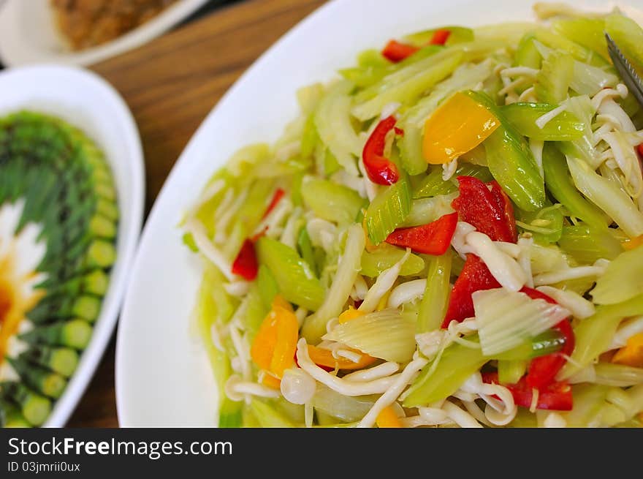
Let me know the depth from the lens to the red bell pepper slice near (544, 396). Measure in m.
0.286
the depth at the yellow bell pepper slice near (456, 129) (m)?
0.317
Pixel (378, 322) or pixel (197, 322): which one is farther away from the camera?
pixel (197, 322)
